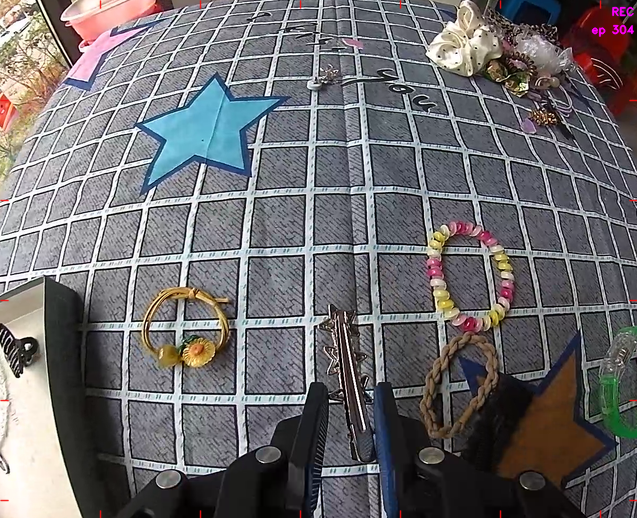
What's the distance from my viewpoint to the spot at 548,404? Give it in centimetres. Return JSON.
{"answer_cm": 16.1}
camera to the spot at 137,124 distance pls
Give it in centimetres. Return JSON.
{"answer_cm": 25.0}
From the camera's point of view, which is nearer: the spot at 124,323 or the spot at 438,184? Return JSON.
{"answer": "spot at 124,323"}
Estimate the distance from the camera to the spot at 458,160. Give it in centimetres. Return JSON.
{"answer_cm": 23.0}
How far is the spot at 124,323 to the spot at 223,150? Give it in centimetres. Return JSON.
{"answer_cm": 14.0}
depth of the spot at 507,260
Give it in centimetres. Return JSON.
{"answer_cm": 19.4}
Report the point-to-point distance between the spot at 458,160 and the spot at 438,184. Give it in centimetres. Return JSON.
{"answer_cm": 3.2}
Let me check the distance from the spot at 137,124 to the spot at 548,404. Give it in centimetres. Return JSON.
{"answer_cm": 39.6}
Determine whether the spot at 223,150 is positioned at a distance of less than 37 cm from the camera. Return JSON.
{"answer": true}
